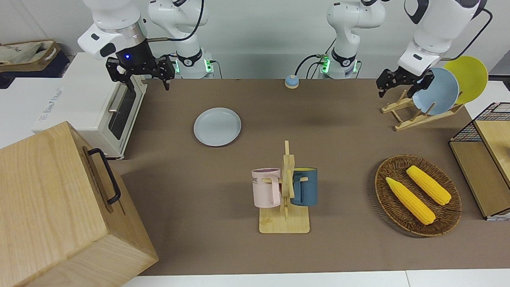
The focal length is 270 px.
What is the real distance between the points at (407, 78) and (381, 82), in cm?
7.1
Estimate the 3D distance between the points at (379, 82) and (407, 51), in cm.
14.7
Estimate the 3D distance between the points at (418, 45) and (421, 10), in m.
0.079
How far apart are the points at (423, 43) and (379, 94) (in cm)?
21.4
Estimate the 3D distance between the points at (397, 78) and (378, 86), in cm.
5.3
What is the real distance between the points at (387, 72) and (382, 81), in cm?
2.9
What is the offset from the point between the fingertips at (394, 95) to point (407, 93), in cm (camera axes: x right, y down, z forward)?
4.4, -0.9, 0.2
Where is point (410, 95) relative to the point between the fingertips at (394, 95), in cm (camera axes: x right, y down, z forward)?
4.5, -0.1, -1.3
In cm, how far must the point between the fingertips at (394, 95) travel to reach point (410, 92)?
4.8
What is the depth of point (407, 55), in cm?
66.5
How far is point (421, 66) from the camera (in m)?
0.650
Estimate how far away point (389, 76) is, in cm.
75.9
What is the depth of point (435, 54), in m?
0.653
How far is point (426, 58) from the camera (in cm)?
65.5
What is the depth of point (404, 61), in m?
0.664
